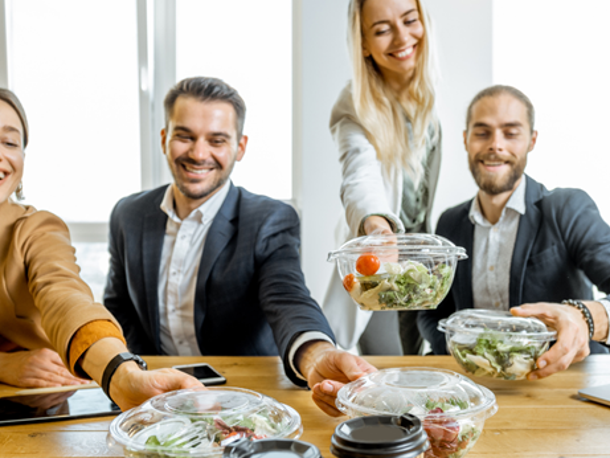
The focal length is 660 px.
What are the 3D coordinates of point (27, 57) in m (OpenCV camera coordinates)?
(-1.56, -0.96, 3.78)

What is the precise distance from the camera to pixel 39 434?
44.9 inches

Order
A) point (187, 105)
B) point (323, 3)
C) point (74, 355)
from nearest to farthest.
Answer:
point (74, 355)
point (187, 105)
point (323, 3)

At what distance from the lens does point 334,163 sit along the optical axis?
3475 millimetres

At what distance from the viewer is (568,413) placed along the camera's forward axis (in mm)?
1199

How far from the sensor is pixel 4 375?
1.46 meters

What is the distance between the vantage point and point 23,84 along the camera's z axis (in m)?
3.79

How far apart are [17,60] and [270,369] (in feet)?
9.75

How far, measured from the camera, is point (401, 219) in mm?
2388

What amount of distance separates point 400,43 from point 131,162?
208 cm

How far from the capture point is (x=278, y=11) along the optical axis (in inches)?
149

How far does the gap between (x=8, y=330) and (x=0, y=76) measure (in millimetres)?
2514

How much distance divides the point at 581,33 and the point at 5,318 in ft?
11.4

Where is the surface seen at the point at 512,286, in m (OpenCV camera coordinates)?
(0.68, 0.19, 2.11)

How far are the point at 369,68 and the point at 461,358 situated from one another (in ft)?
4.18

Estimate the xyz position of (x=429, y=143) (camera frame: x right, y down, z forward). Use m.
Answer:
(0.46, -0.31, 2.39)

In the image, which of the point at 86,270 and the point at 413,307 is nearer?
the point at 413,307

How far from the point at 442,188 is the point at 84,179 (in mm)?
2041

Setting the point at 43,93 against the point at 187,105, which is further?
the point at 43,93

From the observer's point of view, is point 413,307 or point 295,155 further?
point 295,155

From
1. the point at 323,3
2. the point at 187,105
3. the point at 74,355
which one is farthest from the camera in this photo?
the point at 323,3

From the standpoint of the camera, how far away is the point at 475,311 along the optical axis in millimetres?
1453

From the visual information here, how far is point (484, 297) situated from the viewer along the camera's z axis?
7.17 feet
